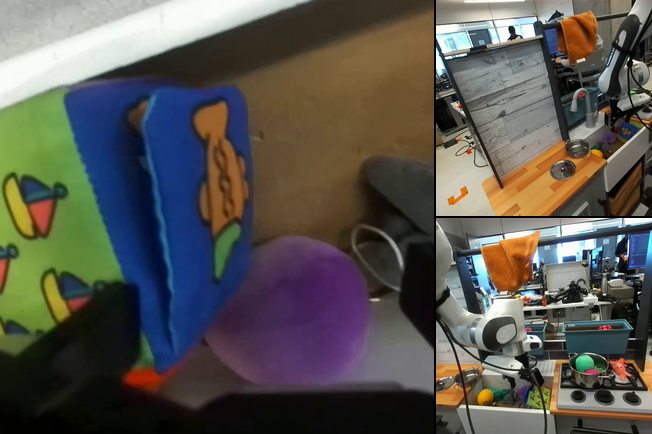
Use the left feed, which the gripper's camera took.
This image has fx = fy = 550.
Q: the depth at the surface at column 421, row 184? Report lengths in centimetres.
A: I'd say 21.1 centimetres.
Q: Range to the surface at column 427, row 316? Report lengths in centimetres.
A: The surface at column 427, row 316 sits about 15.5 centimetres away.
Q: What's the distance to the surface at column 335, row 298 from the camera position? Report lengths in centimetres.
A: I'd estimate 19.0 centimetres.
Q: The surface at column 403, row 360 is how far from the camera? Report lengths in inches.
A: 8.3 inches, roughly.
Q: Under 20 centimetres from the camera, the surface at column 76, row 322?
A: yep
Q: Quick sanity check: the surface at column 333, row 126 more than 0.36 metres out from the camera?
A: nope
